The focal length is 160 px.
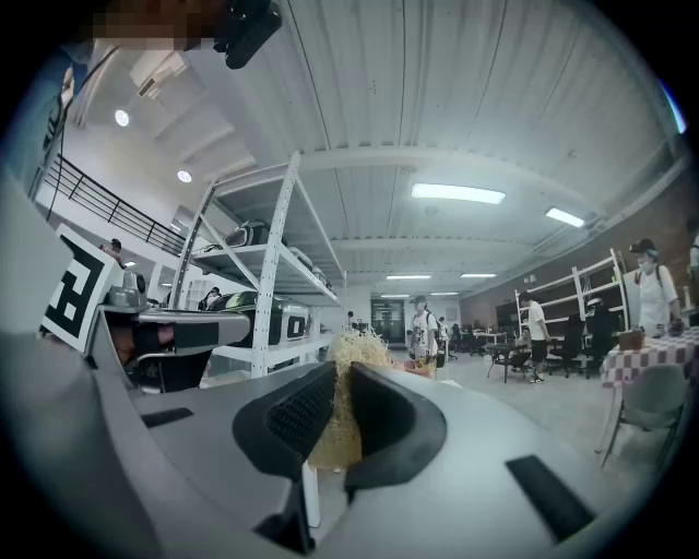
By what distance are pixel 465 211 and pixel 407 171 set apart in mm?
1342

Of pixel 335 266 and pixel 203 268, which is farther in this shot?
pixel 335 266

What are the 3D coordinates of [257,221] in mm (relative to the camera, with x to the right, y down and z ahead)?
(-478, -337, 786)

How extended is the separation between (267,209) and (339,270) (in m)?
1.256

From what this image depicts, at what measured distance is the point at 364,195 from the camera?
2.202 meters

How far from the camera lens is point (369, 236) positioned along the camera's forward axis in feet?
10.641

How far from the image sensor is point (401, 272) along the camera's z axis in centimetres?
515.5

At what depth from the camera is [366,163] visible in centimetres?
146.6

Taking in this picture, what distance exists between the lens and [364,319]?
19.545 ft

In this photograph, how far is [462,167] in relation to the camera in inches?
52.39

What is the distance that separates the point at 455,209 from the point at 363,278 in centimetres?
380.9

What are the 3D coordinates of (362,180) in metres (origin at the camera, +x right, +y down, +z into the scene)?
(0.194, -1.347, 1.935)

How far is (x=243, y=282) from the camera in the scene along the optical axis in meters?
1.169

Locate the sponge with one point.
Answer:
(347, 382)

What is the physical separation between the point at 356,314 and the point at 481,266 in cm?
453.1

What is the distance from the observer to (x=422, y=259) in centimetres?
416.0

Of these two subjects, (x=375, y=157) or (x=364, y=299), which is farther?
(x=364, y=299)

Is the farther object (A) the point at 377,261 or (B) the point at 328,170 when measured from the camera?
(A) the point at 377,261
